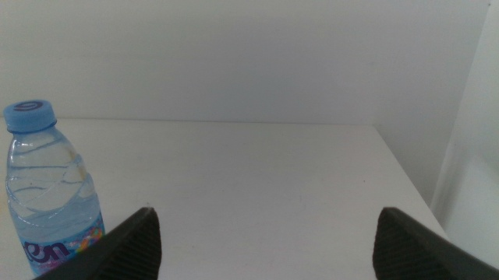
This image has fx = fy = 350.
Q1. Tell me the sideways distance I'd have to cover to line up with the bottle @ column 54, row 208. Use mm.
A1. 155 mm left

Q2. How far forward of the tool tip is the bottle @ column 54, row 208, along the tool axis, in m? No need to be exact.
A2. around 0.13 m

